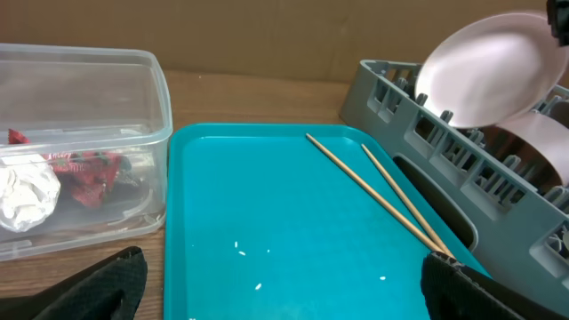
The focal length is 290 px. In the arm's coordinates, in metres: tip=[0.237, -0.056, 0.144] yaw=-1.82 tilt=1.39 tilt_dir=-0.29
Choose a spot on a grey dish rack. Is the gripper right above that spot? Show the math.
Grey dish rack: at (507, 217)
Spot straight below the gripper: below the picture
Gap right in the picture ≈ 0.243 m
Gap up in the picture ≈ 0.138 m
Picture right, in the arm's axes = (cos(yaw), sin(yaw)) = (cos(-1.82), sin(-1.82)) = (-0.247, -0.969)
Picture up, in the arm's axes = (-sin(yaw), cos(yaw)) = (0.969, -0.247)
Move = gap right × picture right + gap up × picture up = 0.243 × (-0.247, -0.969) + 0.138 × (0.969, -0.247) = (0.074, -0.270) m
New position = tip + move = (0.237, -0.056) + (0.074, -0.270) = (0.311, -0.326) m
Distance to move = √(0.074² + (-0.270)²) = 0.280 m
Lined up (within 0.02 m)? 0.280 ≥ 0.02, so no
